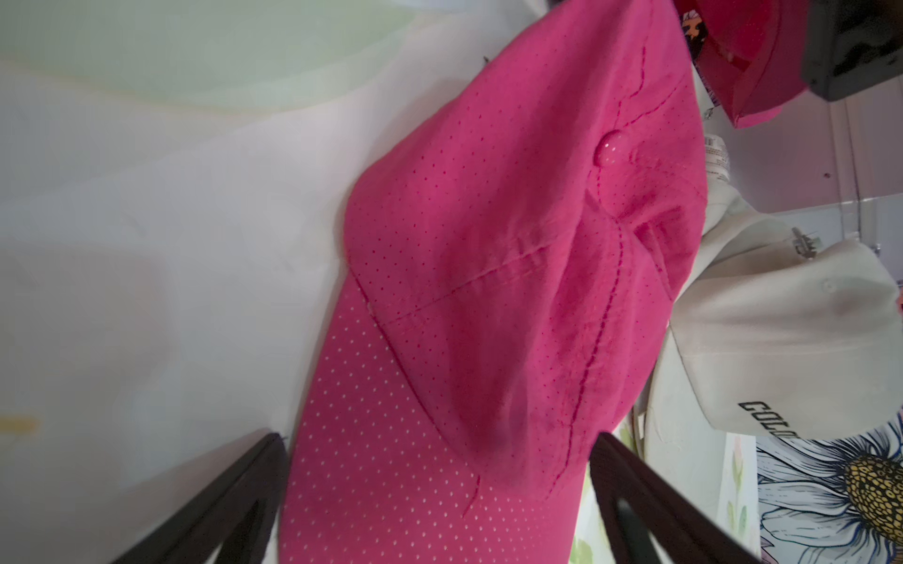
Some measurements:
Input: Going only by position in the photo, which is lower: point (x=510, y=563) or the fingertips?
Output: point (x=510, y=563)
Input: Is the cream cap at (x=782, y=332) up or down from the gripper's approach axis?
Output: down
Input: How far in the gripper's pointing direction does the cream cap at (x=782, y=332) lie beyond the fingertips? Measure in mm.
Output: 103
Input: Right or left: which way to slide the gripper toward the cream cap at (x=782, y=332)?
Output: right
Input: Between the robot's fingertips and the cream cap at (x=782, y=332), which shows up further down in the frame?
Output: the robot's fingertips
